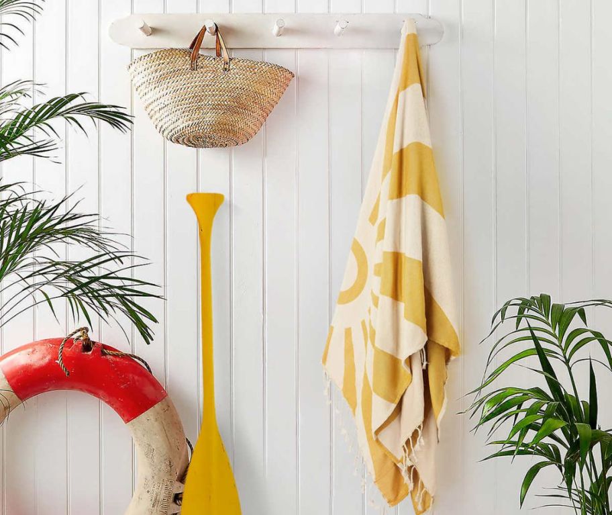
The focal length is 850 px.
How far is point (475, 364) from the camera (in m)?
2.83
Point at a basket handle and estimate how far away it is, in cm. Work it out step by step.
Position in the image: (217, 48)
Opposite edges: (191, 42), (229, 54)
Size in the image = sqrt((229 - 191)^2 + (54 - 42)^2) = 40 px
Physical size: about 12.1 cm
Depth = focal length * physical size / size in the image = 850 * 12.1 / 40 = 257.1 cm
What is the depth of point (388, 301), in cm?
261.3
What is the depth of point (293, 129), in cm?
281.0
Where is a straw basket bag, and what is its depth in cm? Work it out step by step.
Position in the image: (207, 94)
Opposite edges: (135, 87), (278, 99)
Size in the image = sqrt((278 - 135)^2 + (99 - 87)^2) = 144 px
Physical size: about 43.9 cm
Depth = focal length * physical size / size in the image = 850 * 43.9 / 144 = 259.1 cm
